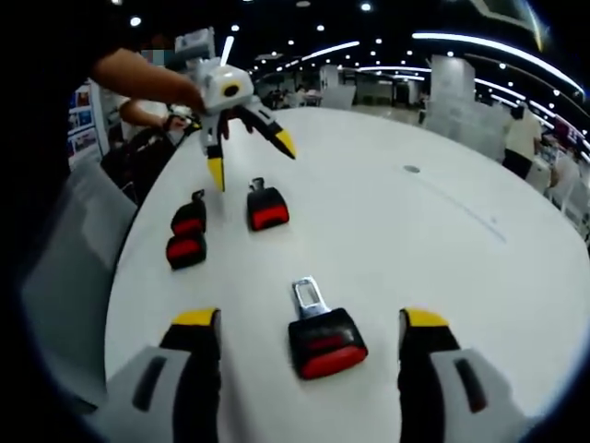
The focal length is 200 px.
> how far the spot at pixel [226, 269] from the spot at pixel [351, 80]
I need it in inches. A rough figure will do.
I get 257in.
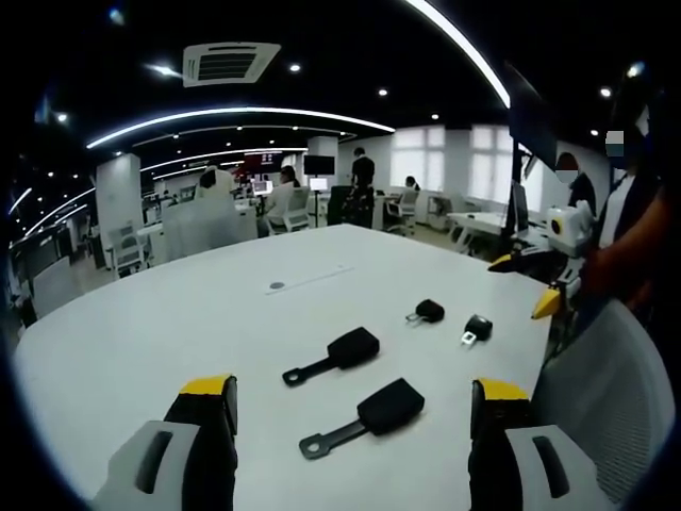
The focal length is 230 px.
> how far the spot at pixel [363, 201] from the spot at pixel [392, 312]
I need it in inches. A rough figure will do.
I get 112in.
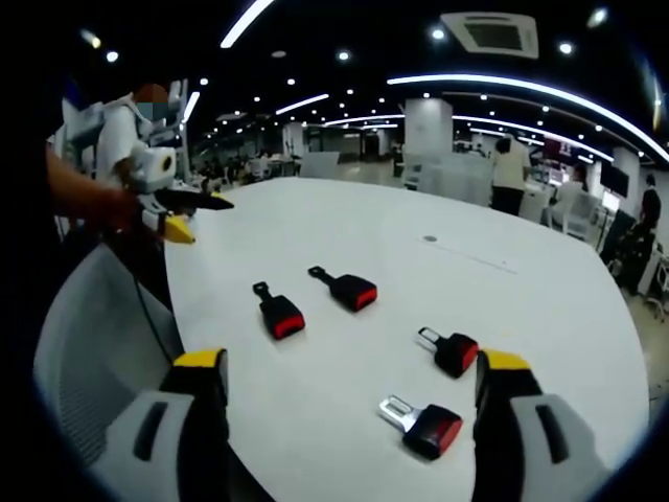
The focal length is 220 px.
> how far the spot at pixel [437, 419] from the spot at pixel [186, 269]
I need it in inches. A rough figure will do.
I get 23in.
